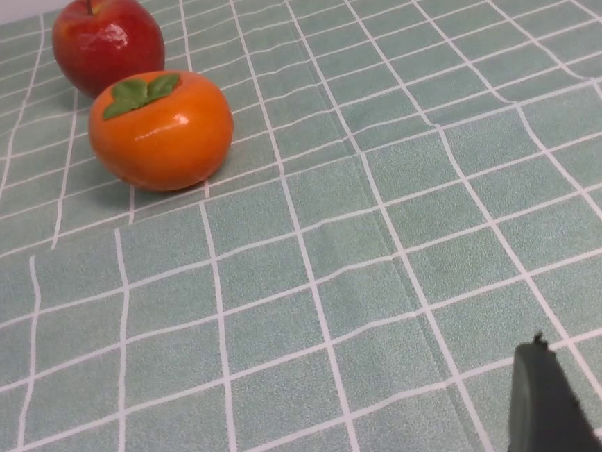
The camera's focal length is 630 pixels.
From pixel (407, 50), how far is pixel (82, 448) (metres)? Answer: 0.338 metres.
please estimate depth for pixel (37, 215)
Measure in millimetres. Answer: 439 millimetres.
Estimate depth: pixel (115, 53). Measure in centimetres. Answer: 47.7 centimetres.
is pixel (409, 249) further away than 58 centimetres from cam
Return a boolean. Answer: False
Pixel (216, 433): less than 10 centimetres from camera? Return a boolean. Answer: False
